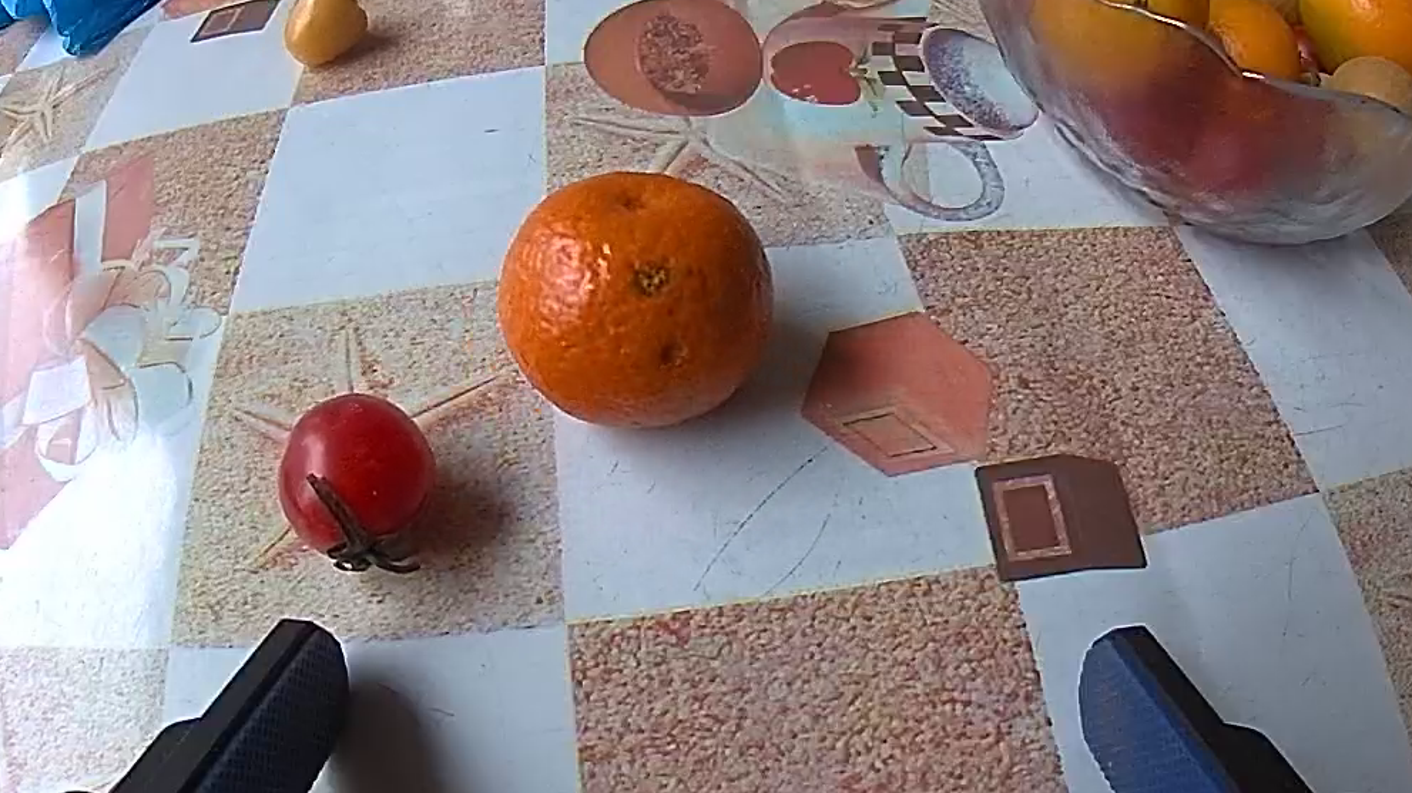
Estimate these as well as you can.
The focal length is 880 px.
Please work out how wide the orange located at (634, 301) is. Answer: approx. 1.5 inches
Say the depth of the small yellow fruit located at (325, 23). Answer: approx. 7.3 inches
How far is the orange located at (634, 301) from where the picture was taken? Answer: approx. 4.4 inches
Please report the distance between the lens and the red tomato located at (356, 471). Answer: approx. 4.3 inches
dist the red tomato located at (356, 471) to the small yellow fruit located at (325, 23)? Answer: approx. 5.2 inches
